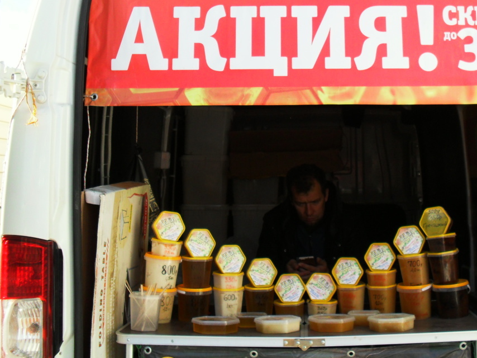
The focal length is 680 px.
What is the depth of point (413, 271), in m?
2.326
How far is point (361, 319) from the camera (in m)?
2.274
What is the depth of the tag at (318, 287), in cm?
248.7
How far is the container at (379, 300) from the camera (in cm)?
236.0
